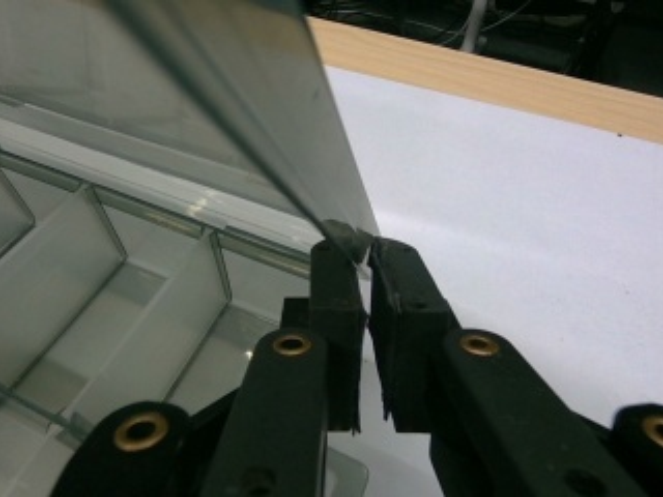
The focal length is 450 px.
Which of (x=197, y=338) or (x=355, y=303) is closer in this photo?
(x=355, y=303)

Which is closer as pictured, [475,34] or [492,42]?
[475,34]

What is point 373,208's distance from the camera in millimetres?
202

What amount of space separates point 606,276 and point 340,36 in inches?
10.19

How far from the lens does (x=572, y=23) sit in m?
1.657

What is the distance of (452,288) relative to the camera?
0.577 ft

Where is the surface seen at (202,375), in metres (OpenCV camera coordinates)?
(-0.043, 0.043, 0.150)

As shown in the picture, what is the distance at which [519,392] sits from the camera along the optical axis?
58 millimetres

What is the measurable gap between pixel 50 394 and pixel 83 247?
5.0cm

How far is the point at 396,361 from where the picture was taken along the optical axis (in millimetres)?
75

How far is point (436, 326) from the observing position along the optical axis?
7.3 cm

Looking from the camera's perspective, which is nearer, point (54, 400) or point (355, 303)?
point (355, 303)

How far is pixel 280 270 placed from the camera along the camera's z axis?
0.440ft

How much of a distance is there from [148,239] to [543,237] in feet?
0.523

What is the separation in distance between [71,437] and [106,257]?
82 millimetres

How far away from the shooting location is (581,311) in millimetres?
171

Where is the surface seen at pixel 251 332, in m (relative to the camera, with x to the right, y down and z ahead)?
(-0.028, 0.030, 0.160)

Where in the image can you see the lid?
(226, 104)
